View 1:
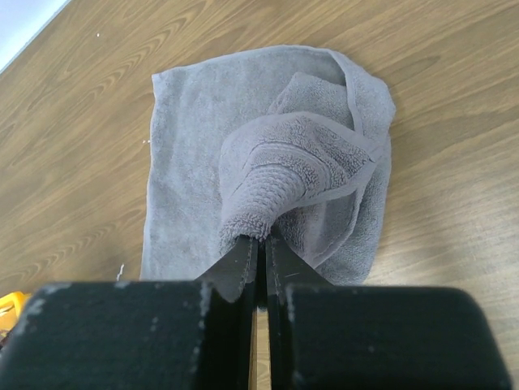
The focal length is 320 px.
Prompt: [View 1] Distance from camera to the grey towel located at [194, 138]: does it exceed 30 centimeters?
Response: yes

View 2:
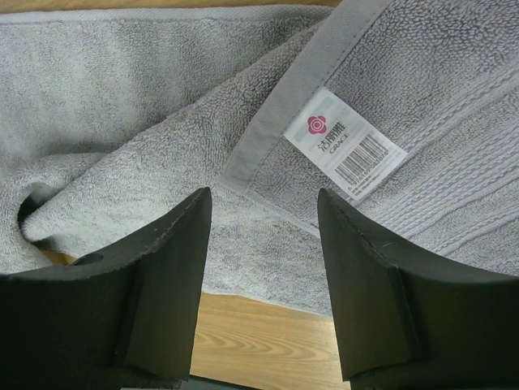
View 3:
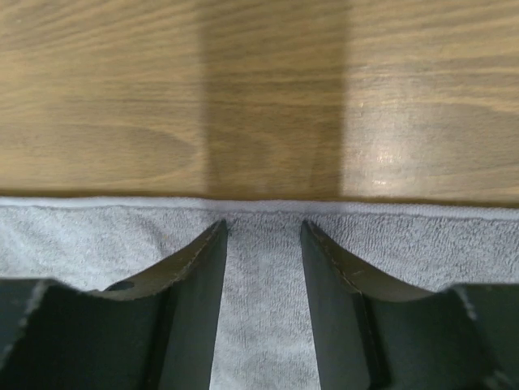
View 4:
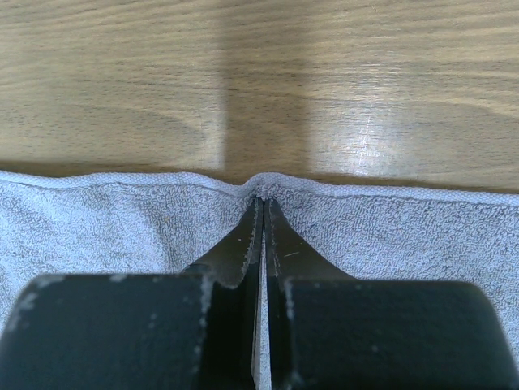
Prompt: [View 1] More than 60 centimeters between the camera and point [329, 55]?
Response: no

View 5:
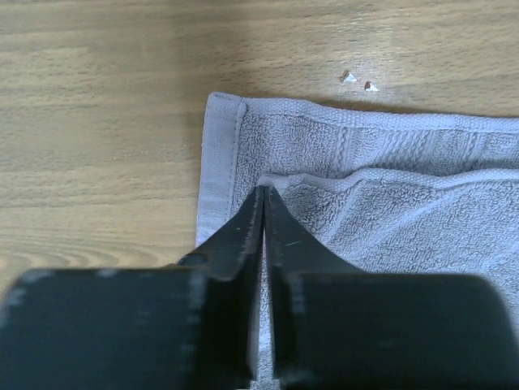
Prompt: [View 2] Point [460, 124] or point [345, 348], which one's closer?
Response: point [345, 348]

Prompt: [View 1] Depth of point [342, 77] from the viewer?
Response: ~30.6 centimeters

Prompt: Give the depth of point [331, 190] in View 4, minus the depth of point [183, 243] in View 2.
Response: 2.8 centimeters

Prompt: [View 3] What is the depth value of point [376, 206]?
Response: ~13.4 centimeters

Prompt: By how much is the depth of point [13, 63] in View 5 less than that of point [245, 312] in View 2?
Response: 12.6 centimeters

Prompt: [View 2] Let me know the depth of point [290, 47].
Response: ~14.8 centimeters

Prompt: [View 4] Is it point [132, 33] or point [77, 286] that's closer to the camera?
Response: point [77, 286]

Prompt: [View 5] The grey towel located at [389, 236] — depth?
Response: ~16.6 centimeters

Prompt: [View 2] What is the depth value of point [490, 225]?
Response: ~16.2 centimeters

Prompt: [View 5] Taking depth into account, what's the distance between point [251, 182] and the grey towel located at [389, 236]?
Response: ~7.8 centimeters

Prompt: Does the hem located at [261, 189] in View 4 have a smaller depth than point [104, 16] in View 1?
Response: yes

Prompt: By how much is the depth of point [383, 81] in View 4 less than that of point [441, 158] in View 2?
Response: 2.7 centimeters

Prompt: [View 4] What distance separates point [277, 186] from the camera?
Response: ~13.6 centimeters

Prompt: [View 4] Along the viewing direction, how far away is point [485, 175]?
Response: ~12.9 centimeters

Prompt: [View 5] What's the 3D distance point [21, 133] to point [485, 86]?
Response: ~21.0 centimeters

